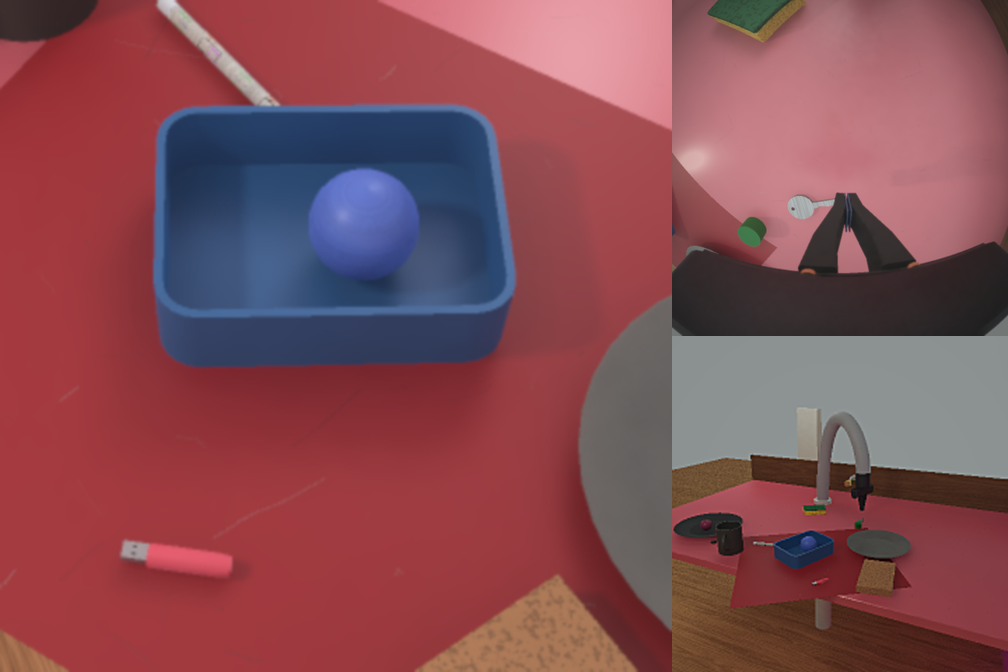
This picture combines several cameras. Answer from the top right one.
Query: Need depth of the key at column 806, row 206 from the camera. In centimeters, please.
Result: Roughly 15 centimeters
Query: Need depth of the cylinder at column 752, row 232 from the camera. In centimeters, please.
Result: Roughly 14 centimeters
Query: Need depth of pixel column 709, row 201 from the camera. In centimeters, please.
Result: Roughly 15 centimeters
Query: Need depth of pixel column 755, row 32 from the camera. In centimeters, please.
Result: Roughly 9 centimeters
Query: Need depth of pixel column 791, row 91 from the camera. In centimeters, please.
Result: Roughly 12 centimeters
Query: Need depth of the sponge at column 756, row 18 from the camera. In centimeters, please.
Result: Roughly 8 centimeters
